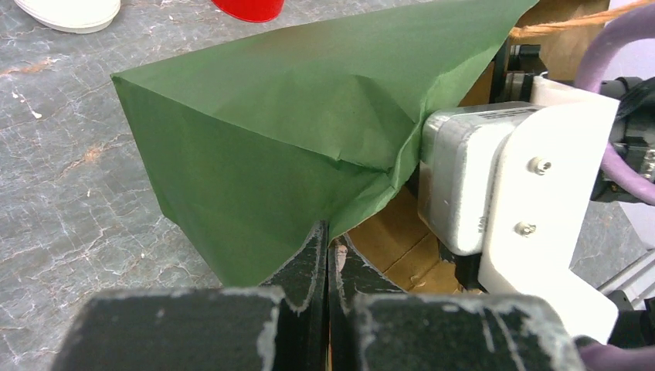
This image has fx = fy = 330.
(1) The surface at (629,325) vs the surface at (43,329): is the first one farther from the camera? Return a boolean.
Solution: True
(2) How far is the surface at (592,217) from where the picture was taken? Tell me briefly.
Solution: Close to 60.0 centimeters.
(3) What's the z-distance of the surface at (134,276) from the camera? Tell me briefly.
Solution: About 28.1 centimeters.
